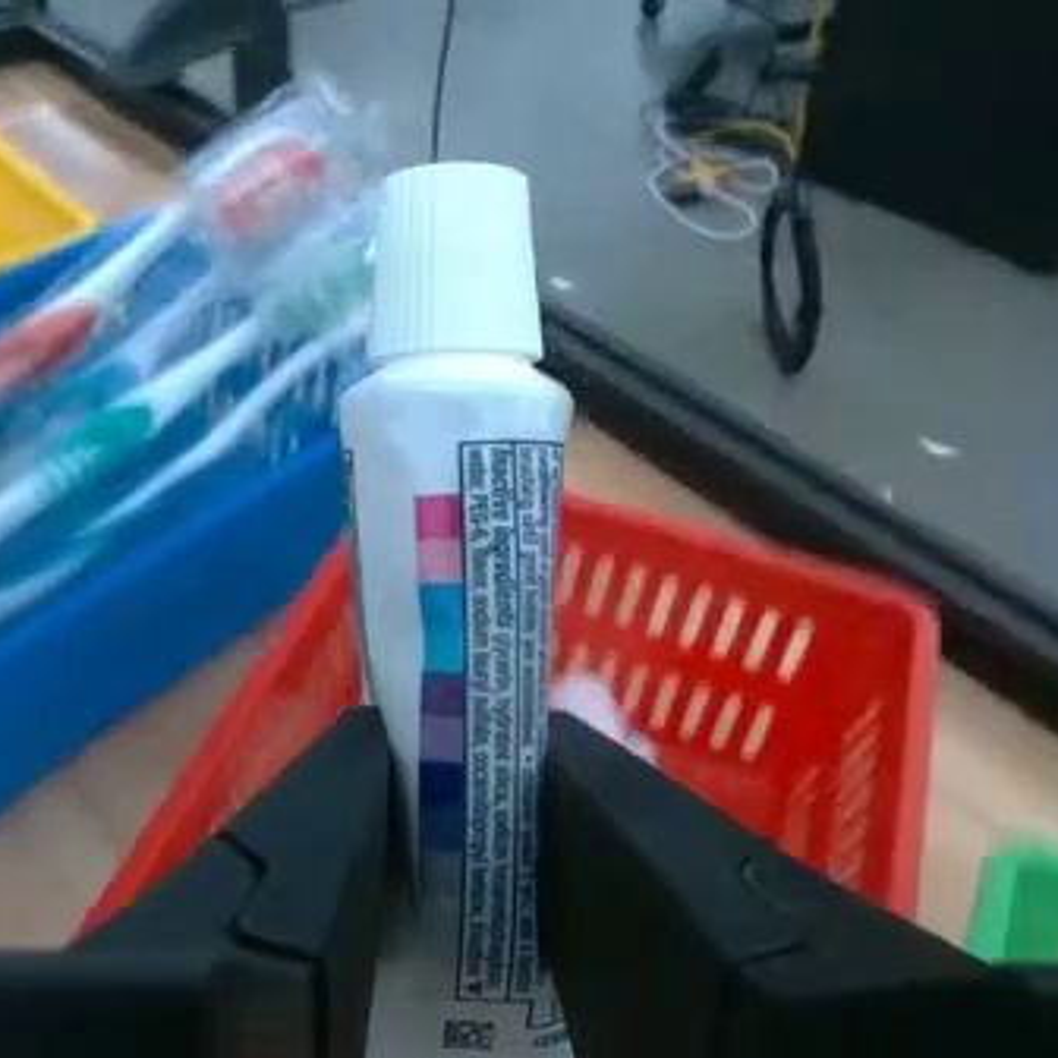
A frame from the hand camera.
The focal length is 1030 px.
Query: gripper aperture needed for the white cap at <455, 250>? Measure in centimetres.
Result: 1.5 cm
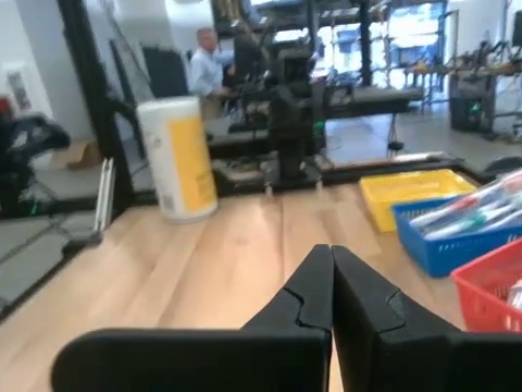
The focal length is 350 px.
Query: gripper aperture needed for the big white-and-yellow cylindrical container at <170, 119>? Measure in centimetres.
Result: 10.4 cm
